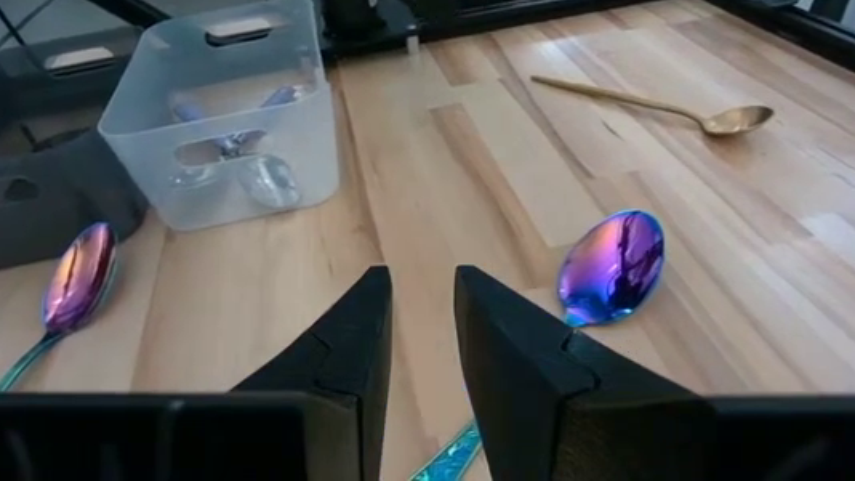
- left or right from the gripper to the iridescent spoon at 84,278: Left
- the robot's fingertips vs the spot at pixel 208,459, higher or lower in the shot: Higher
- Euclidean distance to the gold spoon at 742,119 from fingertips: 13.8 in
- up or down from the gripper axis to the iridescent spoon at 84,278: Down
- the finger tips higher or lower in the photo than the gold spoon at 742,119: Lower
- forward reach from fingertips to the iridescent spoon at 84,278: 6.5 in
